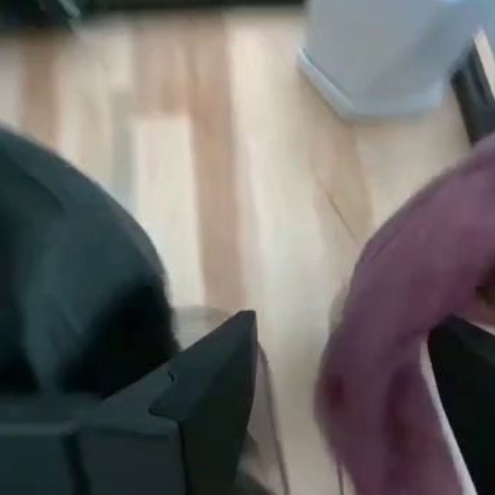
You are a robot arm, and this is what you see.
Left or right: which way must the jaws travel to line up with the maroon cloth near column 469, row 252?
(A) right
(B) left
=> (A) right
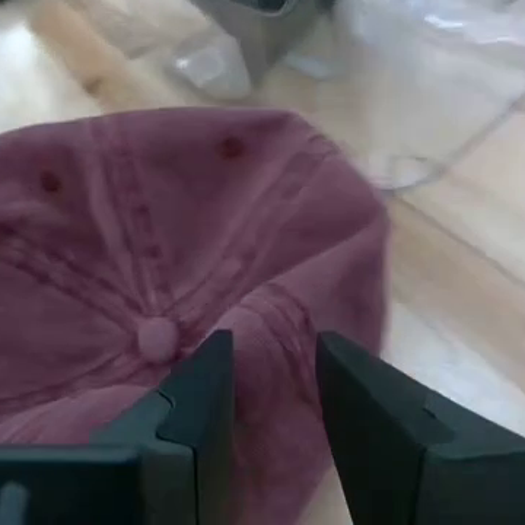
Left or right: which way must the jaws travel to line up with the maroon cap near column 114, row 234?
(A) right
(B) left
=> (B) left
